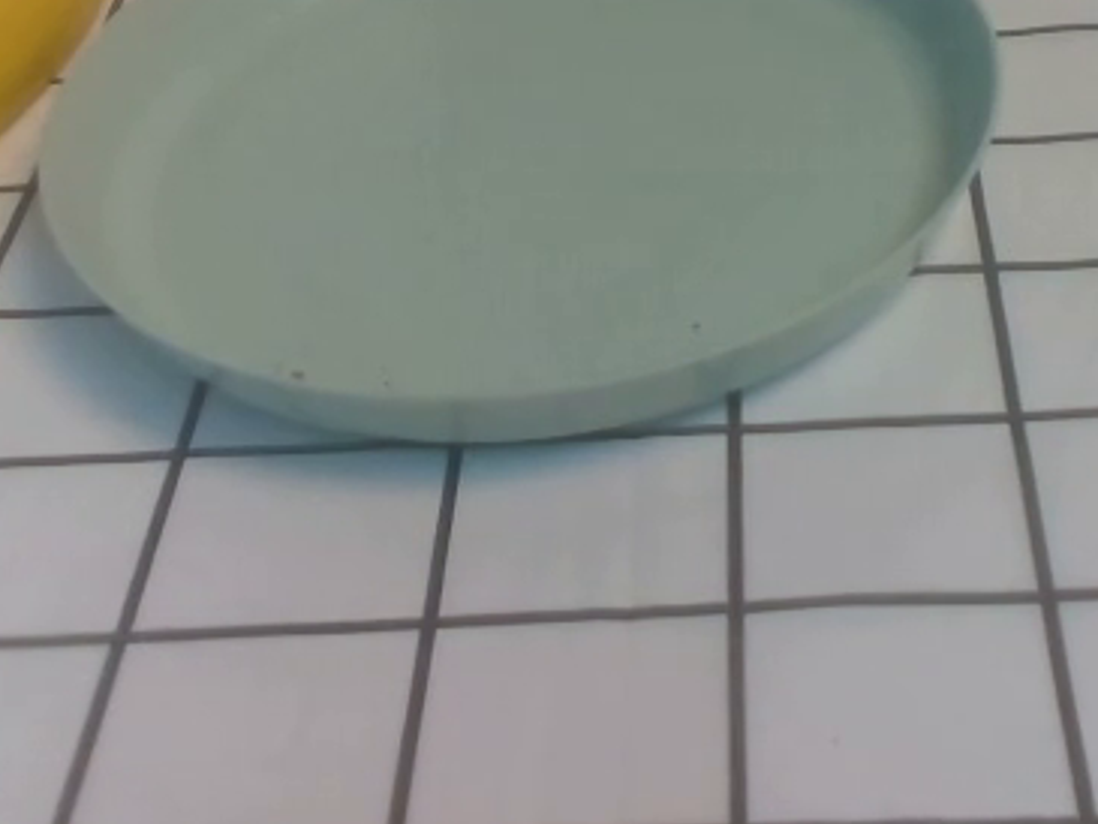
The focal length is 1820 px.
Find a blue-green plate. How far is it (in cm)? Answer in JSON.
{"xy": [503, 148], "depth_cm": 39.7}
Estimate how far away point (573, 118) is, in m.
0.41
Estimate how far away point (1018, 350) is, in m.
0.34
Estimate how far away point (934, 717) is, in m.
0.28
